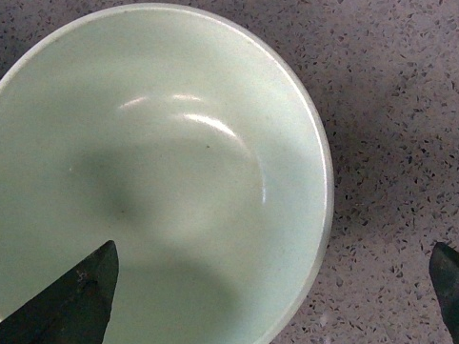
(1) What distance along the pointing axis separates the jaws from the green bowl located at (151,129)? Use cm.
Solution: 9.3 cm
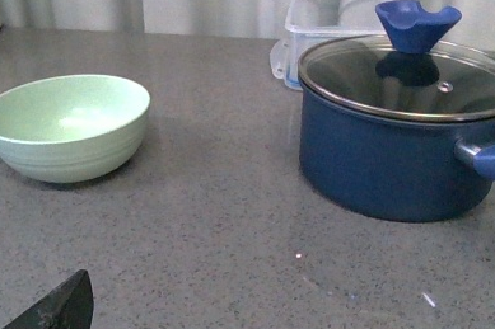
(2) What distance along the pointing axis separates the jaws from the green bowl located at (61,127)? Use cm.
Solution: 35.4 cm
